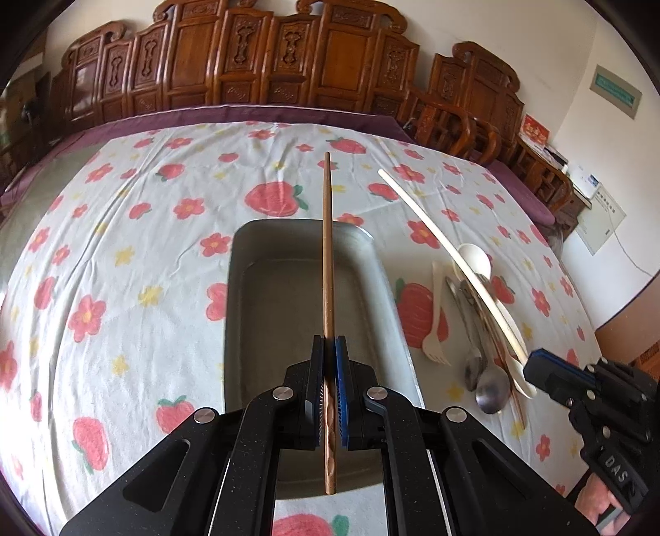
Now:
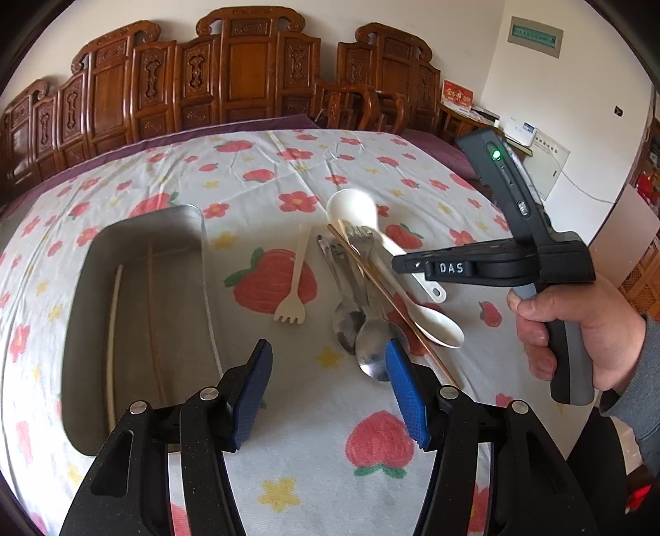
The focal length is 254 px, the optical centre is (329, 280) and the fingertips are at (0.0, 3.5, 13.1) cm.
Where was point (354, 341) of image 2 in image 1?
[476, 381]
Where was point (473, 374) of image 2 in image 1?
[533, 418]
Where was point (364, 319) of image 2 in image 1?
[486, 365]
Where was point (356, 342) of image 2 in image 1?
[478, 382]
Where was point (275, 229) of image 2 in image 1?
[410, 260]
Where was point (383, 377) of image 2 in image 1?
[489, 411]
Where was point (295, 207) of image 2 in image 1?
[423, 239]
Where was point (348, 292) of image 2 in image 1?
[472, 338]
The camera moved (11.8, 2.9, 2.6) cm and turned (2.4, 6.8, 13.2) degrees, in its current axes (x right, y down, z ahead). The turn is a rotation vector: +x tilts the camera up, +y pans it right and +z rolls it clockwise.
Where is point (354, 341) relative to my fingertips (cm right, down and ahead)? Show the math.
Same point in image 1: (476, 381)
Lens distortion: too large to triangulate
Depth ≈ 19.4 cm
Right of the camera = (x − centre x) × depth ÷ focal length = (354 − 329) × 19.4 ÷ 254 = 1.9 cm
Down from the camera = (y − centre y) × depth ÷ focal length = (341 − 280) × 19.4 ÷ 254 = 4.7 cm
Offset = (right, down, depth) − fingertips = (1.9, 4.7, 19.4) − (0.0, 3.5, 13.1) = (1.9, 1.2, 6.3) cm
Between the fingers? no
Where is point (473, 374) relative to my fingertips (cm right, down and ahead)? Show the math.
Same point in image 1: (533, 418)
Lens distortion: too large to triangulate
Depth ≈ 19.2 cm
Right of the camera ≈ 13.0 cm
Down from the camera ≈ 8.5 cm
Offset = (right, down, depth) − fingertips = (13.0, 8.5, 19.2) − (0.0, 3.5, 13.1) = (13.0, 5.0, 6.1) cm
Between the fingers? no
